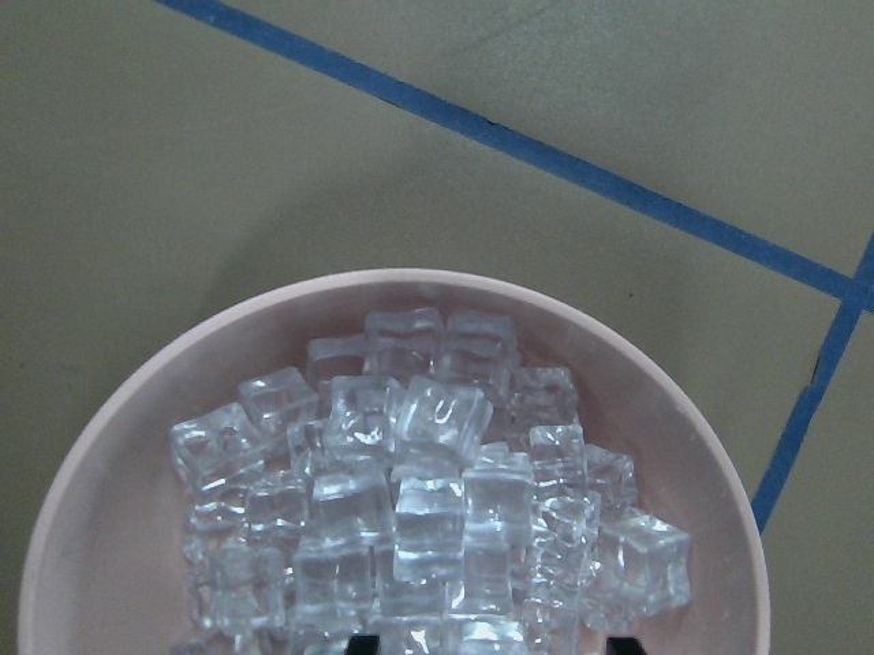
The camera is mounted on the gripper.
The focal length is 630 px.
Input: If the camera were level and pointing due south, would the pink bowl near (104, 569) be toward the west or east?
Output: East.
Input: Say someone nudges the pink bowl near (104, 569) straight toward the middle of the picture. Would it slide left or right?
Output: Right.
